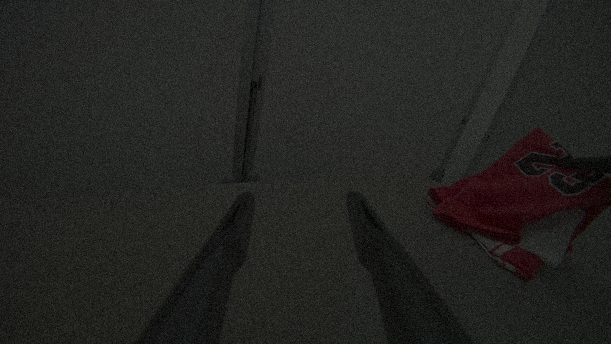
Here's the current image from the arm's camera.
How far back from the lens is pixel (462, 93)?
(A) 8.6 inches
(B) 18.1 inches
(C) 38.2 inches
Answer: (C) 38.2 inches
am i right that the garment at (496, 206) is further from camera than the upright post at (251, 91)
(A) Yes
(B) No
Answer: (B) No
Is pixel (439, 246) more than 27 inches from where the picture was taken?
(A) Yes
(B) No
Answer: (B) No
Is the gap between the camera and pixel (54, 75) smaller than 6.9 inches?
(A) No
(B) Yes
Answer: (A) No
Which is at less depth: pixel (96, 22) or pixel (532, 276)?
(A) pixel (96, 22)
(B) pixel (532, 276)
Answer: (B) pixel (532, 276)
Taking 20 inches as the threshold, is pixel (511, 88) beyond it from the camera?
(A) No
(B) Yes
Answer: (B) Yes
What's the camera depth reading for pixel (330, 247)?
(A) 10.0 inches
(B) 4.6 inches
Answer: (A) 10.0 inches
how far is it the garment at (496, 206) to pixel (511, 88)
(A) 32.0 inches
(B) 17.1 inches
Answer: (A) 32.0 inches
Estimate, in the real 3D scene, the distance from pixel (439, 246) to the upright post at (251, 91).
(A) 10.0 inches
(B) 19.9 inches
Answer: (B) 19.9 inches
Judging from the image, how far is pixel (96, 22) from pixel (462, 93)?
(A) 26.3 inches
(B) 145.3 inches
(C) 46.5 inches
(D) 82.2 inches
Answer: (C) 46.5 inches
